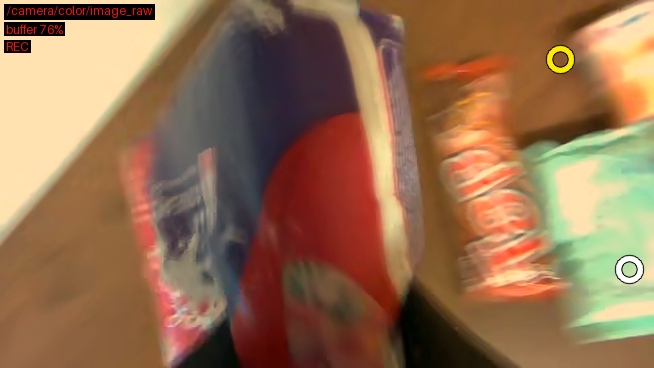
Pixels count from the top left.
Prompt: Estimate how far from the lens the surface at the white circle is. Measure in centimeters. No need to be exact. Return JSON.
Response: {"estimate_cm": 20}

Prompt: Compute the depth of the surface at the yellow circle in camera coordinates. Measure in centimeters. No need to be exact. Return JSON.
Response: {"estimate_cm": 25}

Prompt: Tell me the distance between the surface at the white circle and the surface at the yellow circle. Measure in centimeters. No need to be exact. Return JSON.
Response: {"estimate_cm": 16}

